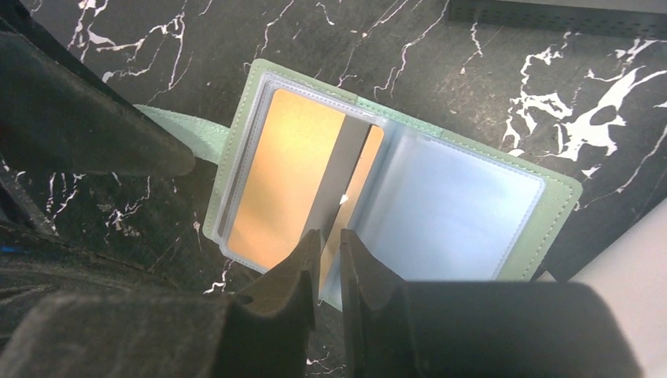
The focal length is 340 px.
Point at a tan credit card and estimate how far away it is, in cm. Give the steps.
Pixel: (313, 138)
Endpoints: (262, 267), (324, 105)
Span in the image = sqrt((324 - 262)**2 + (267 - 105)**2) = 173 px
Physical span ~ 8.5 cm
Distance from the camera = focal length * physical span / span in the image = 340 * 8.5 / 173 = 16.7 cm
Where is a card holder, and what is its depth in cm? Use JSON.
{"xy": [457, 210], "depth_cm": 14.5}
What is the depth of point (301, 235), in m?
0.164
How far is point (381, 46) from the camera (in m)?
0.157
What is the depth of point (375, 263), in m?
0.102
